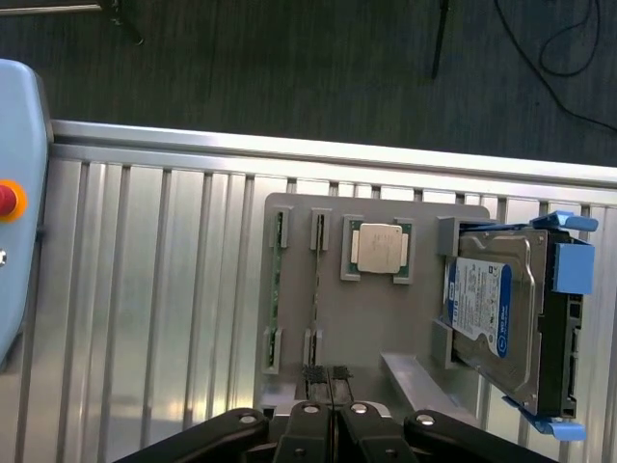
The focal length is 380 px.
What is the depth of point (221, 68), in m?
1.21
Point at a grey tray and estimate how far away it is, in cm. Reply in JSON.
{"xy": [386, 322], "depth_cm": 35.0}
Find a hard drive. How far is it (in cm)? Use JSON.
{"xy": [487, 309], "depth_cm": 26.0}
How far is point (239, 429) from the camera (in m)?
0.10
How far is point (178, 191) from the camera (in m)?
0.36
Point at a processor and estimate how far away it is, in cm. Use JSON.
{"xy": [378, 249], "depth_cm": 33.7}
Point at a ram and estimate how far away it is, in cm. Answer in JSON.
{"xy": [316, 288], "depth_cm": 34.7}
